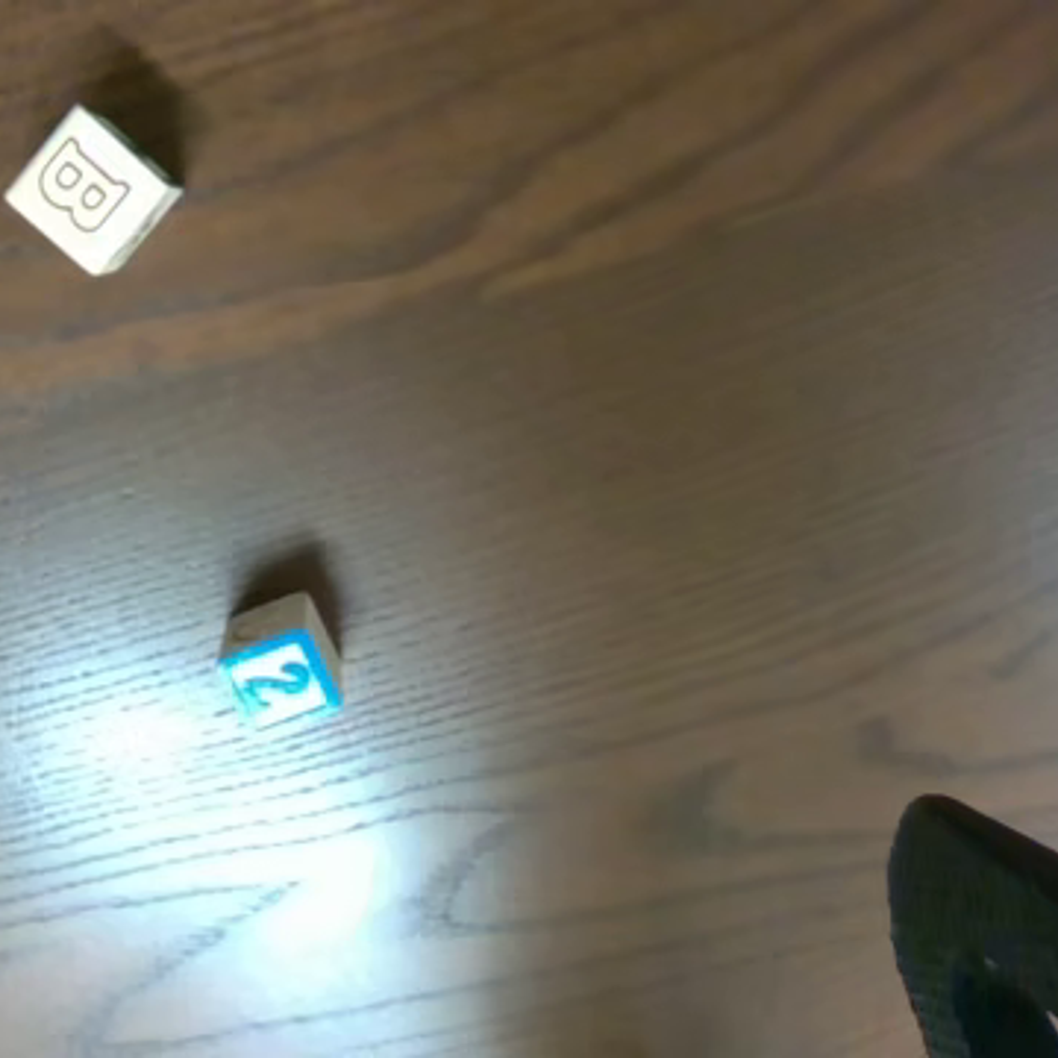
Prompt: Estimate the block seen at (89,192)'s real width, not how big it looks in the image.
1) 7 centimetres 2) 2 centimetres 3) 14 centimetres 4) 3 centimetres
Response: 4

Prompt: Give me the depth of the block seen at (89,192).
1) 13 centimetres 2) 43 centimetres 3) 77 centimetres 4) 24 centimetres
Response: 4

